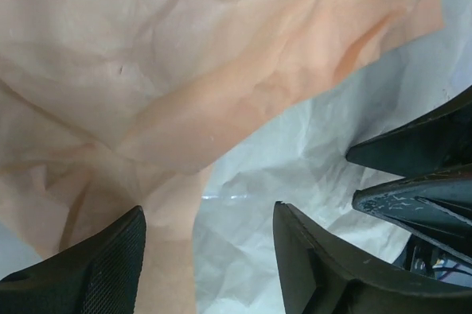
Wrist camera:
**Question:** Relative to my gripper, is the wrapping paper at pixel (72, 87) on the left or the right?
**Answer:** left

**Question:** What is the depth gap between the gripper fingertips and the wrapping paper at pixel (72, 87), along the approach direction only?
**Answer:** 2.2 cm

